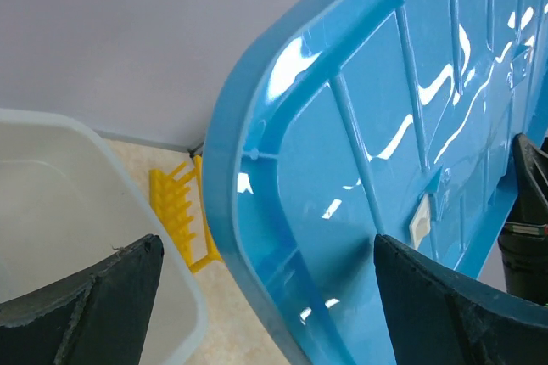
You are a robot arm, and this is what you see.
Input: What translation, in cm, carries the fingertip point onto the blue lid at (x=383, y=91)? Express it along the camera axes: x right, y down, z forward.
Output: (4.1, -5.5, -2.2)
